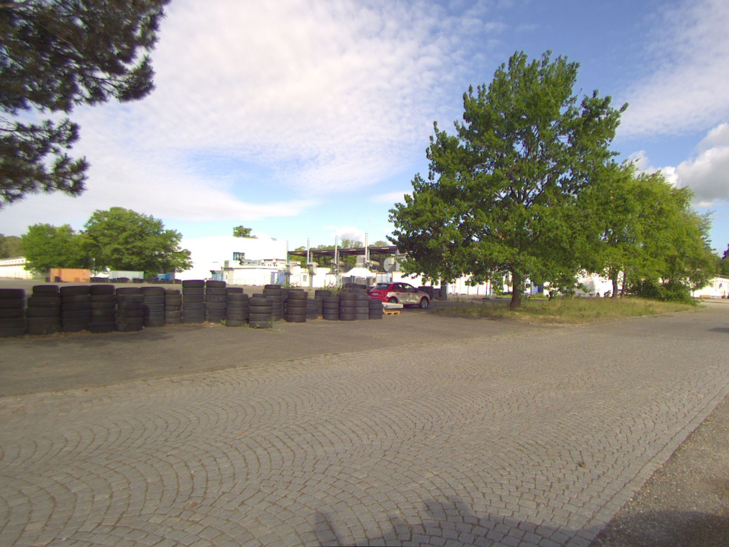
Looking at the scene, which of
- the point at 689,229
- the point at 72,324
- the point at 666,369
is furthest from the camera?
the point at 689,229

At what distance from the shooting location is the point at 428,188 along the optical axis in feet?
70.9

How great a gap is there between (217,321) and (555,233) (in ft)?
43.0

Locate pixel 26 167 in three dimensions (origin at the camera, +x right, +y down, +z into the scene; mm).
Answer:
(-5617, -1681, 7461)

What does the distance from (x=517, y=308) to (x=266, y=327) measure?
12329 mm

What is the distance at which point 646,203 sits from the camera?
32.2 m

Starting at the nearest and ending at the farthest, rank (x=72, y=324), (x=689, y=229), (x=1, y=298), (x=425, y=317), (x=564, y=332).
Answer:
(x=1, y=298) → (x=72, y=324) → (x=564, y=332) → (x=425, y=317) → (x=689, y=229)

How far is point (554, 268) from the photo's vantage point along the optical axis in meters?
17.9

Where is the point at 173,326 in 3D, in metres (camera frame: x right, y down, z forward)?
(-4.94, 1.33, 11.61)

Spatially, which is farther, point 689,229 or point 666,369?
point 689,229

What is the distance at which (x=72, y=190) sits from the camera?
7.95m

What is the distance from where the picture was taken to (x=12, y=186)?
23.6 ft

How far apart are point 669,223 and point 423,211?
22.8 meters

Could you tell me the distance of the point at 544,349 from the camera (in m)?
9.91

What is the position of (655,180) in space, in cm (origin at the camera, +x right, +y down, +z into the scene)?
(2110, -649, 3260)

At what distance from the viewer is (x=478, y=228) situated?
21124 millimetres

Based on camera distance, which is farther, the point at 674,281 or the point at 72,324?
the point at 674,281

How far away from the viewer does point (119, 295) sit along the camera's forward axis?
11.7 m

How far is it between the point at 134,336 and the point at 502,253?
13.1m

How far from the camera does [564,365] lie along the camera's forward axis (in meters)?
8.00

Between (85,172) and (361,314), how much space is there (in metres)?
11.5

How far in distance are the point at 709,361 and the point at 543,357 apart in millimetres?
3175

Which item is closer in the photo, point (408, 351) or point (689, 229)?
point (408, 351)
